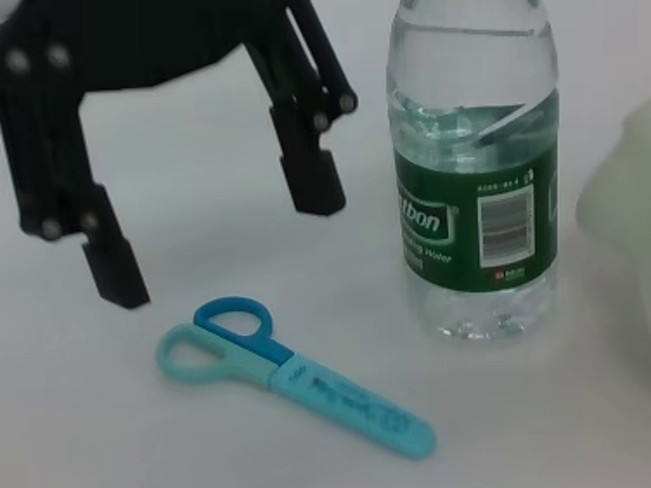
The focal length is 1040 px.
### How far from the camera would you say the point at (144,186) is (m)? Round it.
about 0.54 m

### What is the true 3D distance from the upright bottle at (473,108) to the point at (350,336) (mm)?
about 117 mm

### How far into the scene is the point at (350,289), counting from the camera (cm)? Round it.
about 45 cm

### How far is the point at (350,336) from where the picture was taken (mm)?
about 427 mm

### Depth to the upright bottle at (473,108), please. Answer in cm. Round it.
about 36 cm

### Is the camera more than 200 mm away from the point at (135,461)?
yes

